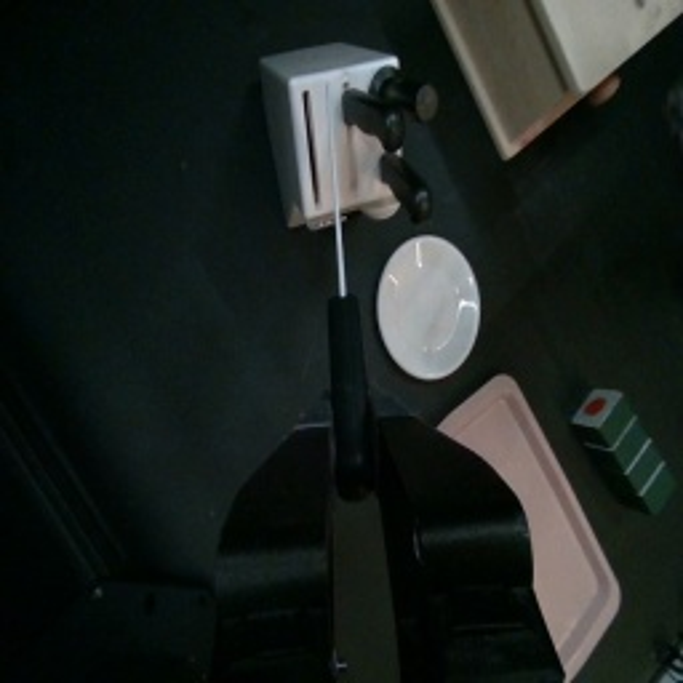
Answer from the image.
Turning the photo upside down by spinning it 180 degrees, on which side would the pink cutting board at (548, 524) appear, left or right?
Left
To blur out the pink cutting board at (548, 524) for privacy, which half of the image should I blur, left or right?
Right
